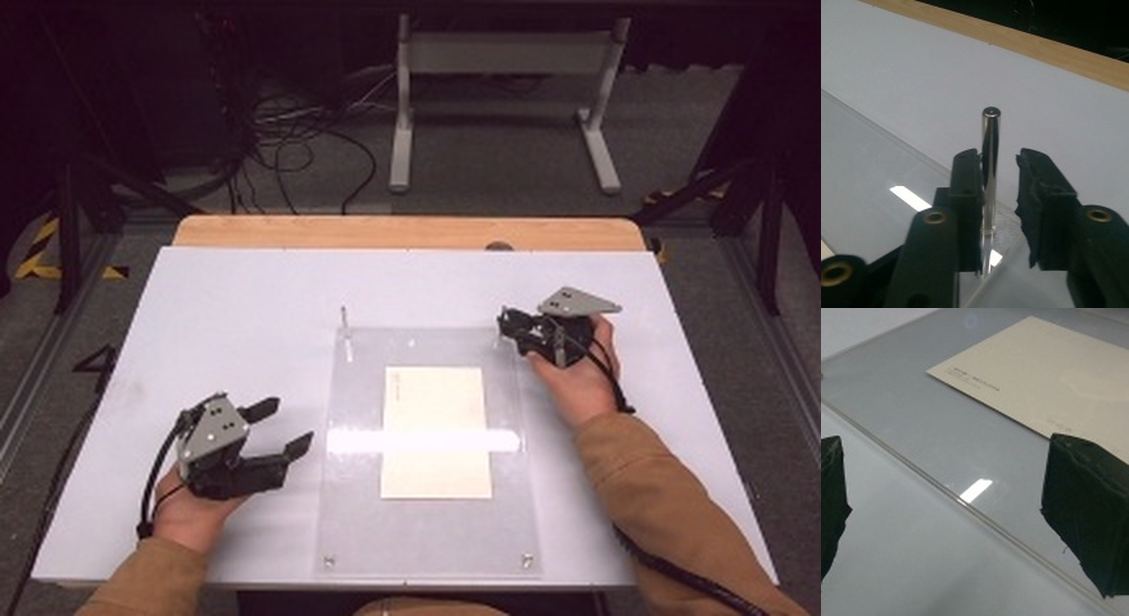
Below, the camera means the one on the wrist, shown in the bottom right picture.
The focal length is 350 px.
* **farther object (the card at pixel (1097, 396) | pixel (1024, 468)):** The card at pixel (1097, 396).
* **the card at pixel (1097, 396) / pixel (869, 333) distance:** 7.6 inches.
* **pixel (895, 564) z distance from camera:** 5.7 inches.
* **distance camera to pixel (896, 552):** 5.8 inches.
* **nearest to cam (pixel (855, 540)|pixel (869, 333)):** Pixel (855, 540).
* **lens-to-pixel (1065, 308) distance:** 14.0 inches.
